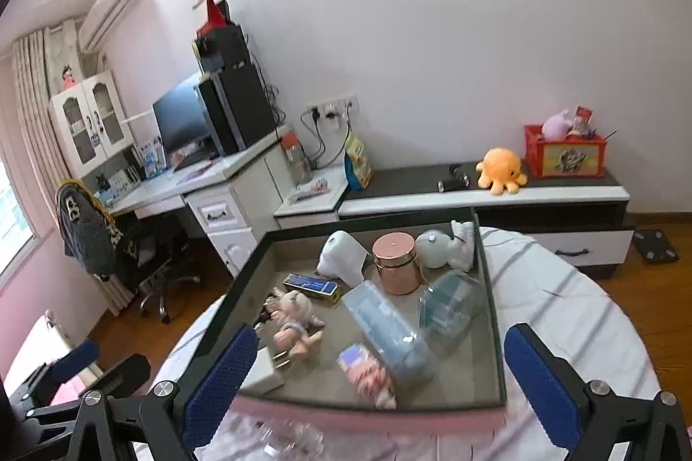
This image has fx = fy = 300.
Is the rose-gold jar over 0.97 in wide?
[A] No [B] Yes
[B] Yes
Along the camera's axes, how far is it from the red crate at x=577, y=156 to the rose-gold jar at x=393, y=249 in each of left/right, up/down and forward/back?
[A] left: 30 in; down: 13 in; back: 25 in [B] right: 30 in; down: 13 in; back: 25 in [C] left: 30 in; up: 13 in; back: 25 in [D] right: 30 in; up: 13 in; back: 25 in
[A] left: 30 in; down: 13 in; back: 25 in
